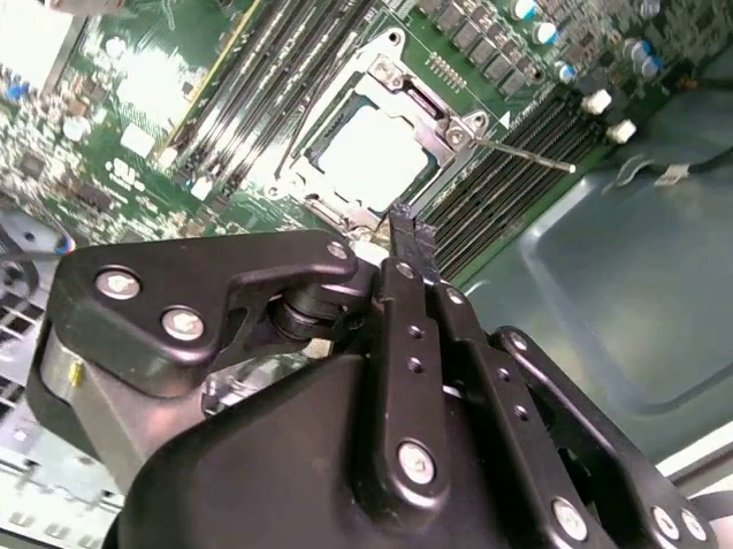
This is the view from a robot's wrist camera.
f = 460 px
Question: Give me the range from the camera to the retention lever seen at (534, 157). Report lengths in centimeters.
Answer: 17.8 cm.

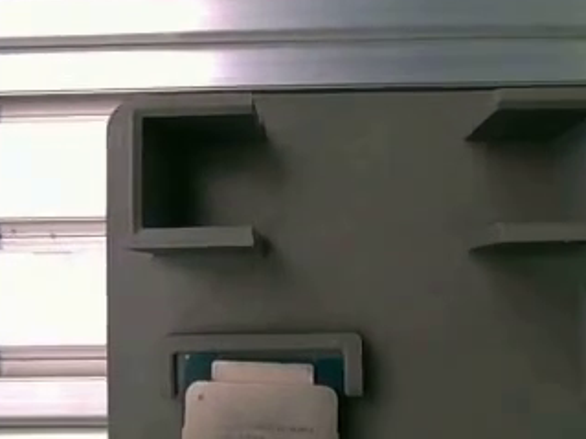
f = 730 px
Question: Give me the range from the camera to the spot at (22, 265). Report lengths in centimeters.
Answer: 22.7 cm.

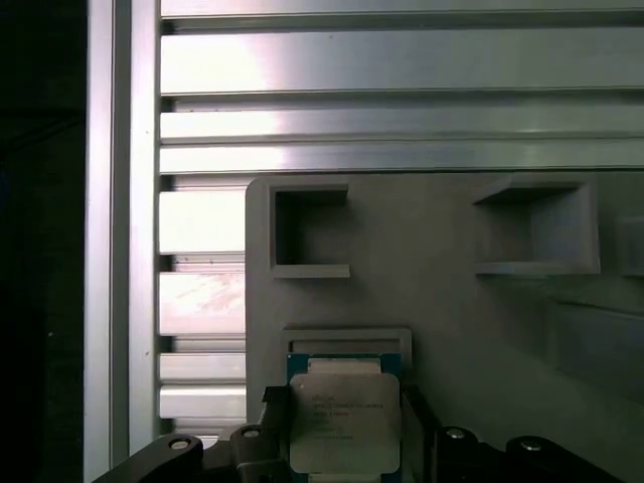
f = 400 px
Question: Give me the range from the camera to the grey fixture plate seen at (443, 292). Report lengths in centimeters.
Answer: 18.8 cm.

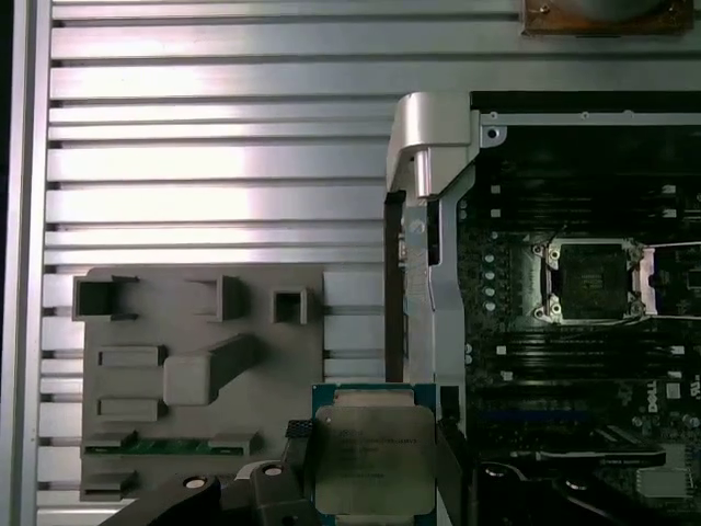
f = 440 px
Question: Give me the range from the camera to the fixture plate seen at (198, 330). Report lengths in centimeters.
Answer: 39.4 cm.

